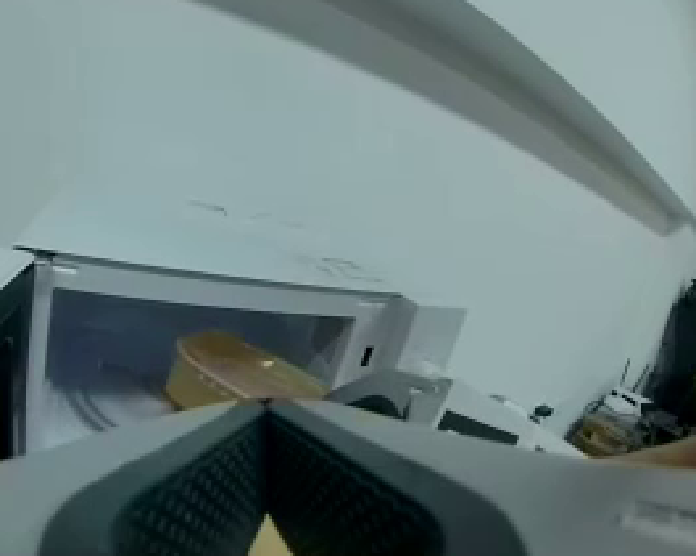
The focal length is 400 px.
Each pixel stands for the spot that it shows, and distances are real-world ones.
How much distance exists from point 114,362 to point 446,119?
863 mm

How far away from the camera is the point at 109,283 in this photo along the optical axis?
268mm

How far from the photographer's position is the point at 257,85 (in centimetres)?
64.7

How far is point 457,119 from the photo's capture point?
934 millimetres

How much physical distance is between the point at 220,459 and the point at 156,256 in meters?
0.256

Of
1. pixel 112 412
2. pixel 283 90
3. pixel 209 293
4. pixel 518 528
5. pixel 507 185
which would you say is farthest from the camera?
pixel 507 185

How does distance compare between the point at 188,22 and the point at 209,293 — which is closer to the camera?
the point at 209,293

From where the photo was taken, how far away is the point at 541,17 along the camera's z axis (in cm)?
79.7

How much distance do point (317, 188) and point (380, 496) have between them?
0.741 metres

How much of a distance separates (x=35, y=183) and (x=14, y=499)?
2.121ft

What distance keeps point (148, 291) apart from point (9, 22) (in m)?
0.545

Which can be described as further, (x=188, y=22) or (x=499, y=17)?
(x=499, y=17)

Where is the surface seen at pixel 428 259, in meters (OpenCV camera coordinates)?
(0.201, -0.044, 1.010)

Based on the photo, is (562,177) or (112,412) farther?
(562,177)

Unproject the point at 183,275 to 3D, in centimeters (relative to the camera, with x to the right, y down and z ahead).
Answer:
(-12.9, 0.0, 29.7)

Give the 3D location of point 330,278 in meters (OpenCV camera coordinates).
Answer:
(-0.017, 0.000, 0.402)

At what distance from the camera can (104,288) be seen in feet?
0.878

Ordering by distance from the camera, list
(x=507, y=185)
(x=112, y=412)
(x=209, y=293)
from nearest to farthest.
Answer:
(x=209, y=293) < (x=112, y=412) < (x=507, y=185)

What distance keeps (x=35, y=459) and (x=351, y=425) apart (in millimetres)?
72

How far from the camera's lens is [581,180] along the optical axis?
1.352m

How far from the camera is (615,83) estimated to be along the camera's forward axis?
107.2cm

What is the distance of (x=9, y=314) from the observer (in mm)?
183

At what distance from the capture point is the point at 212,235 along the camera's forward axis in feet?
1.482
